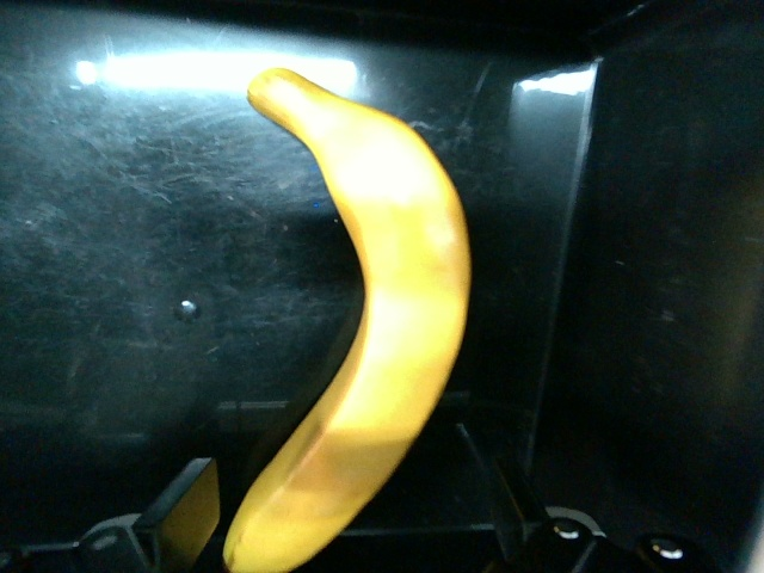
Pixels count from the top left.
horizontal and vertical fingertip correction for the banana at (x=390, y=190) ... right 1 centimetre, up 9 centimetres
